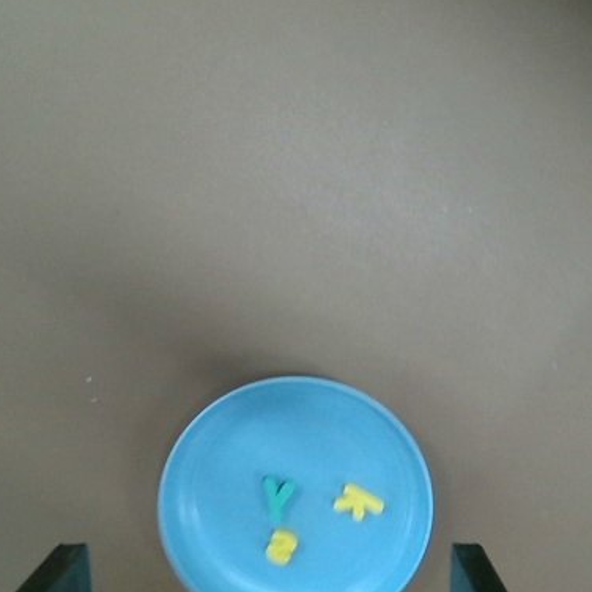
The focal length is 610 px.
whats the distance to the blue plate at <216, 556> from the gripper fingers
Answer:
32.1 cm
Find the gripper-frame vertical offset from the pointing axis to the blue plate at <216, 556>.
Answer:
13.7 cm down
